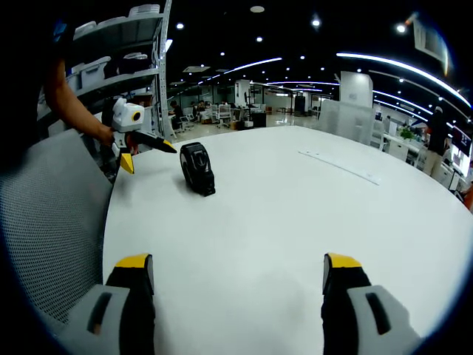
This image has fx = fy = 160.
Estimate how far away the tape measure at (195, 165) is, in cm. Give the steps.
True size ≈ 10.1 cm
Endpoints: (190, 143), (203, 194)
Apparent size = √((203 − 190)² + (194 − 143)²) = 53 px
Distance = focal length × true size ÷ apparent size = 160 × 10.1 ÷ 53 = 30.5 cm
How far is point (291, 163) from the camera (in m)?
0.42
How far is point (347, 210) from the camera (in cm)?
23.6
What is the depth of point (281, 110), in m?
5.65
